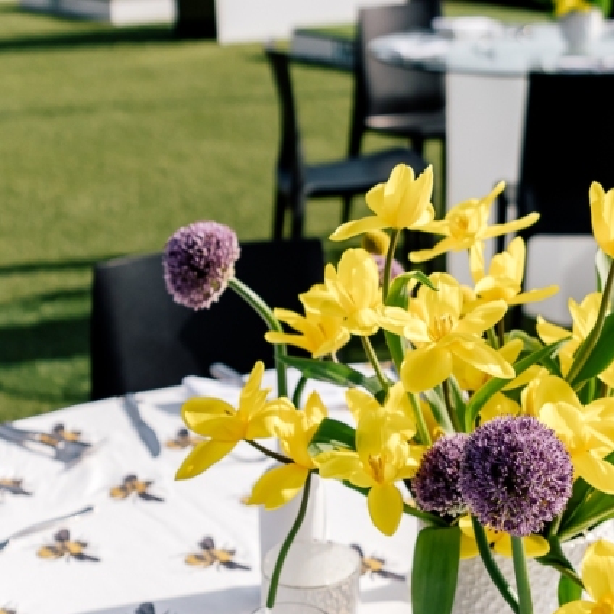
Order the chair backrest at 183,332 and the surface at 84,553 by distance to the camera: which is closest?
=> The surface at 84,553, by the look of it.
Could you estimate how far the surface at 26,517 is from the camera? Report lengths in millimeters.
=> Approximately 2573 mm.
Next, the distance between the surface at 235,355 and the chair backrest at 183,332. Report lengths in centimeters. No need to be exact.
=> Roughly 10 cm.
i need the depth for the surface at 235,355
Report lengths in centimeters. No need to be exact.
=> Its depth is about 328 cm.
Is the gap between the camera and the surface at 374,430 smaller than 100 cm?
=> No.
